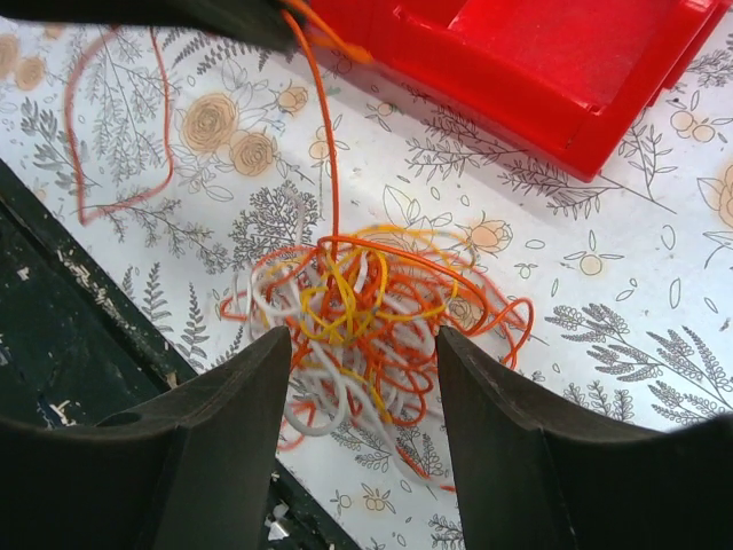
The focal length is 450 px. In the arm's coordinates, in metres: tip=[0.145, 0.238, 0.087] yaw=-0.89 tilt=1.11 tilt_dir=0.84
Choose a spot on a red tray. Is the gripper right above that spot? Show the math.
Red tray: at (459, 48)
Spot straight below the gripper: (408, 350)
Error right in the image ≈ 0.034 m
Error up in the image ≈ 0.123 m
Image right, in the arm's axes = (cos(yaw), sin(yaw)) = (cos(-0.89), sin(-0.89)) = (0.629, -0.777)
Image up, in the arm's axes = (-sin(yaw), cos(yaw)) = (0.777, 0.629)
Move = error right · image right + error up · image up = 0.034 · (0.629, -0.777) + 0.123 · (0.777, 0.629) = (0.117, 0.051) m
Target = tip + move = (0.145, 0.238) + (0.117, 0.051) = (0.262, 0.289) m
Distance to move = √(0.117² + 0.051²) = 0.128 m
Lined up (within 0.02 m)? 0.128 ≥ 0.02, so no
